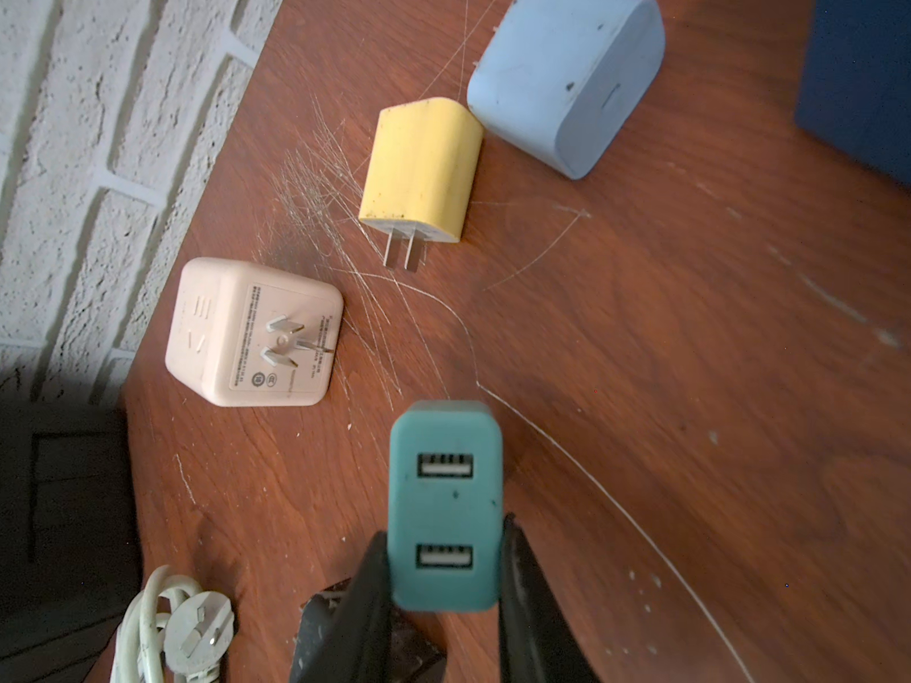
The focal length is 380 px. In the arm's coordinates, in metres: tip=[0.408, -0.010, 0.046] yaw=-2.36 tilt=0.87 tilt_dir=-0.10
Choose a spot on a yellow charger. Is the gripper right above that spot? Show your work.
Yellow charger: pixel (420, 171)
Spot straight below the gripper: (455, 554)
Gap right in the image ≈ -0.025 m
Gap up in the image ≈ 0.111 m
Image right, in the arm's axes = (cos(yaw), sin(yaw)) = (cos(-2.36), sin(-2.36)) = (-0.710, -0.704)
Image up, in the arm's axes = (-sin(yaw), cos(yaw)) = (0.704, -0.710)
Move = gap right × image right + gap up × image up = -0.025 × (-0.710, -0.704) + 0.111 × (0.704, -0.710) = (0.096, -0.061) m
Target = tip + move = (0.408, -0.010) + (0.096, -0.061) = (0.504, -0.071) m
Length of the move = √(0.096² + (-0.061)²) = 0.114 m
Lined up (within 0.02 m)? 0.114 ≥ 0.02, so no
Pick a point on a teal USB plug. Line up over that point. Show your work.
Teal USB plug: pixel (443, 473)
Spot straight below the gripper: (455, 554)
Gap right in the image ≈ 0.008 m, ignoring height (the point only appears left of the landing spot because of the viewpoint)
Gap up in the image ≈ 0.021 m
Image right, in the arm's axes = (cos(yaw), sin(yaw)) = (cos(-2.36), sin(-2.36)) = (-0.710, -0.704)
Image up, in the arm's axes = (-sin(yaw), cos(yaw)) = (0.704, -0.710)
Move = gap right × image right + gap up × image up = 0.008 × (-0.710, -0.704) + 0.021 × (0.704, -0.710) = (0.009, -0.021) m
Target = tip + move = (0.408, -0.010) + (0.009, -0.021) = (0.417, -0.031) m
Length of the move = √(0.009² + (-0.021)²) = 0.023 m
Lined up already (within 0.02 m)? 0.023 ≥ 0.02, so no
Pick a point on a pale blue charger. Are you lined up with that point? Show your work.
Pale blue charger: pixel (568, 77)
Spot straight below the gripper: (455, 554)
Gap right in the image ≈ 0.031 m
Gap up in the image ≈ 0.116 m
Image right, in the arm's axes = (cos(yaw), sin(yaw)) = (cos(-2.36), sin(-2.36)) = (-0.710, -0.704)
Image up, in the arm's axes = (-sin(yaw), cos(yaw)) = (0.704, -0.710)
Move = gap right × image right + gap up × image up = 0.031 × (-0.710, -0.704) + 0.116 × (0.704, -0.710) = (0.060, -0.104) m
Target = tip + move = (0.408, -0.010) + (0.060, -0.104) = (0.468, -0.114) m
Length of the move = √(0.060² + (-0.104)²) = 0.120 m
Lined up (within 0.02 m)? 0.120 ≥ 0.02, so no
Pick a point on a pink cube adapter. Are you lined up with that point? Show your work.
Pink cube adapter: pixel (254, 334)
Spot straight below the gripper: (455, 554)
Gap right in the image ≈ -0.099 m
Gap up in the image ≈ 0.060 m
Image right, in the arm's axes = (cos(yaw), sin(yaw)) = (cos(-2.36), sin(-2.36)) = (-0.710, -0.704)
Image up, in the arm's axes = (-sin(yaw), cos(yaw)) = (0.704, -0.710)
Move = gap right × image right + gap up × image up = -0.099 × (-0.710, -0.704) + 0.060 × (0.704, -0.710) = (0.113, 0.027) m
Target = tip + move = (0.408, -0.010) + (0.113, 0.027) = (0.521, 0.017) m
Length of the move = √(0.113² + 0.027²) = 0.116 m
Lined up (within 0.02 m)? 0.116 ≥ 0.02, so no
